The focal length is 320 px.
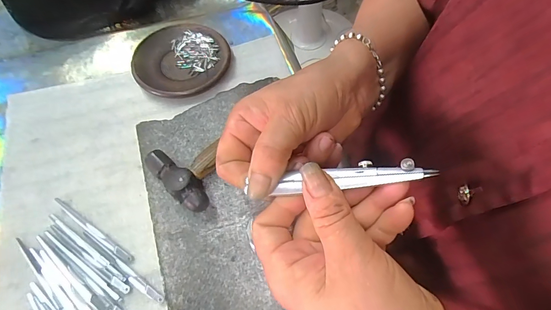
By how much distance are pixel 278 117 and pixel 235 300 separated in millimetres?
134

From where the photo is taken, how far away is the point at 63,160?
343 mm

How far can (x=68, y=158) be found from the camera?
344 millimetres

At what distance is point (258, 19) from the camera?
43.6 cm

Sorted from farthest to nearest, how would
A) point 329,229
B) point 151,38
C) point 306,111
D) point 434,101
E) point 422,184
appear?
point 151,38 → point 422,184 → point 434,101 → point 306,111 → point 329,229

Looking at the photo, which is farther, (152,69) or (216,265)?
(152,69)

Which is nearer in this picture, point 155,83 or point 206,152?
point 206,152

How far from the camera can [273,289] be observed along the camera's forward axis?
6.72 inches

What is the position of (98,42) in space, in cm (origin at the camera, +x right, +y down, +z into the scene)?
(-22.9, -14.5, 41.9)

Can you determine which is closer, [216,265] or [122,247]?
[216,265]

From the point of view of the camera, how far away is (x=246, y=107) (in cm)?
21.7

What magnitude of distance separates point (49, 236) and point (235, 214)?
189 millimetres

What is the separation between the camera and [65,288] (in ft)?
0.91

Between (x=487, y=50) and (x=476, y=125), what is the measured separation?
0.149ft

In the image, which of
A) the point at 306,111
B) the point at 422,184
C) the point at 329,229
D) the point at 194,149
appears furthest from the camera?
the point at 194,149

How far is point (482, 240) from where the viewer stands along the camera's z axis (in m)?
0.21

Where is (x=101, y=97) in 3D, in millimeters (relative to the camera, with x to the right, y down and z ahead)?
(-206, -68, 384)

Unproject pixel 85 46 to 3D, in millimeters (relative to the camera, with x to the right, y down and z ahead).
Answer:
(-242, -139, 415)

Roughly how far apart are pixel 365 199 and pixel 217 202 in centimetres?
12.6

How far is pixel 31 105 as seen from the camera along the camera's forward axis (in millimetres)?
373

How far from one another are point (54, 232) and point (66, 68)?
20.9 centimetres

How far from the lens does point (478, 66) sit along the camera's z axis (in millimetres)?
199

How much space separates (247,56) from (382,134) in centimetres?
20.3
